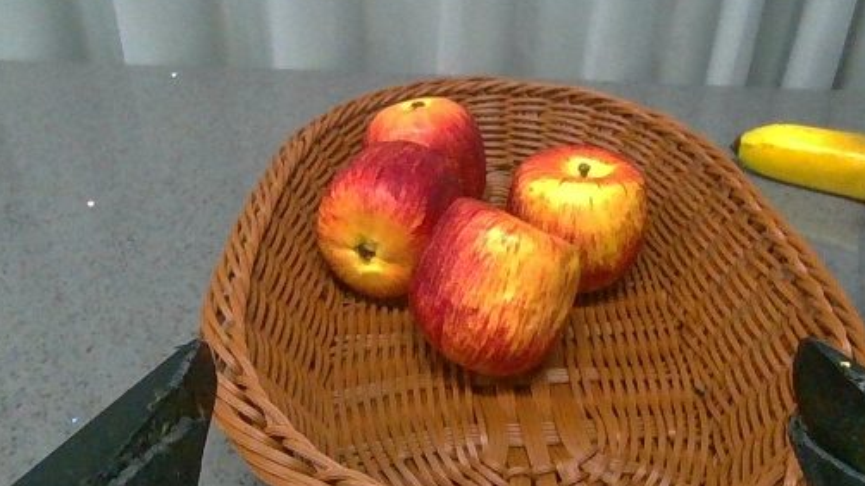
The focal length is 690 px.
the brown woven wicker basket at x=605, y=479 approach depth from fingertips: 86 millimeters.
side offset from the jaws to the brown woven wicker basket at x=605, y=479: Right 54 millimeters.
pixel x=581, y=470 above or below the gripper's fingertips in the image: Below.
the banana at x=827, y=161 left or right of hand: Right.
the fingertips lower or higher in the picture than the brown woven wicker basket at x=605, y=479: Higher.
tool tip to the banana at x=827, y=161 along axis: 334 millimeters.
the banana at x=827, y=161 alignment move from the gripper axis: Right 258 millimeters, down 133 millimeters.
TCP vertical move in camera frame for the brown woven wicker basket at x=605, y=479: Down.
